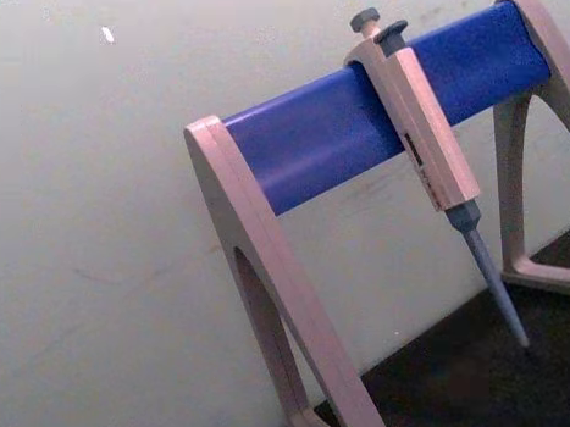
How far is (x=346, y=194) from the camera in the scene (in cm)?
42.3

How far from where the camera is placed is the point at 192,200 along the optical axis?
1.227 ft

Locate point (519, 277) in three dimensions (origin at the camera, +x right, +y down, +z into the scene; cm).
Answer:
(17.1, 4.7, 35.8)

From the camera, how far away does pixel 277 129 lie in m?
0.197

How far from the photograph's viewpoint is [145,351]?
0.376 meters

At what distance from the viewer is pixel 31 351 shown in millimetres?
344

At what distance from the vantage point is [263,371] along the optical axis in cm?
41.7

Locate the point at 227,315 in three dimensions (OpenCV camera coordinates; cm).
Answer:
(-4.8, 8.6, 39.9)

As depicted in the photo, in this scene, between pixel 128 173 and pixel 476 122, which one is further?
pixel 476 122

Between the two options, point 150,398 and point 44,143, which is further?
point 150,398

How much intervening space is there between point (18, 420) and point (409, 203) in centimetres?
37.2

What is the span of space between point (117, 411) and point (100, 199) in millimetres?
173

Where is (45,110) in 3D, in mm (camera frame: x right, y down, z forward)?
(-165, -71, 325)

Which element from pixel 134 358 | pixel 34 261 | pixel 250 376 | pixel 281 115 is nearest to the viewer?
pixel 281 115

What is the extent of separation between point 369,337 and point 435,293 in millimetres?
79

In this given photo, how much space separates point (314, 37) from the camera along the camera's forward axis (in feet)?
1.289

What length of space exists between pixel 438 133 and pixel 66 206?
26.1 centimetres

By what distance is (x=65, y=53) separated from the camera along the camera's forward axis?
12.78 inches

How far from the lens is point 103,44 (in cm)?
33.3

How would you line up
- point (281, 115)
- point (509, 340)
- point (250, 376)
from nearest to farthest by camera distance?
point (281, 115) → point (509, 340) → point (250, 376)

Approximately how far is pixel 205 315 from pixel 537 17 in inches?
11.76

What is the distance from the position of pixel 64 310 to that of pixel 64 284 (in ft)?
0.066

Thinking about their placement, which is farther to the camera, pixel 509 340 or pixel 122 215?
pixel 122 215
